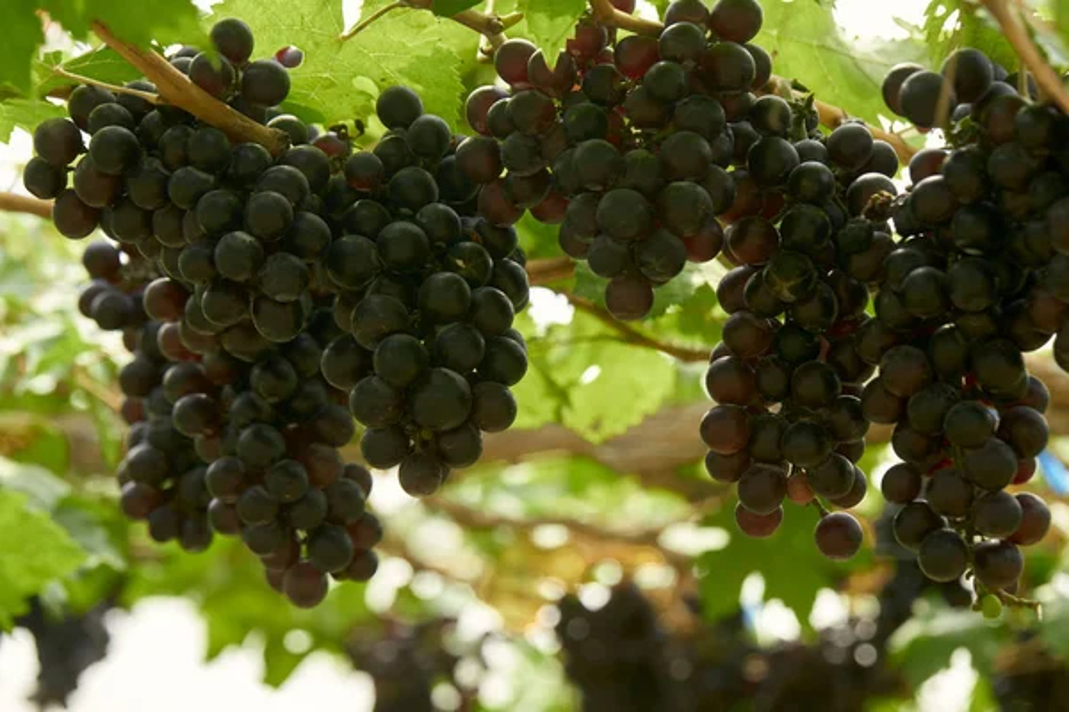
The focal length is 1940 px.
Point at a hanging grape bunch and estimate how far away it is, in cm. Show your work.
Position in the image: (218, 314)
Endpoints: (170, 57), (298, 602)
Size in pixels = sqrt((298 - 170)**2 + (602 - 57)**2) = 560 px
Actual size ~ 21.0 cm
Distance from the camera = focal length * actual size / size in pixels = 1940 * 21.0 / 560 = 72.8 cm
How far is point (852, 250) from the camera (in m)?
0.66
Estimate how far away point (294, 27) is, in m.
0.72
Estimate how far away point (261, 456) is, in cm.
73.2
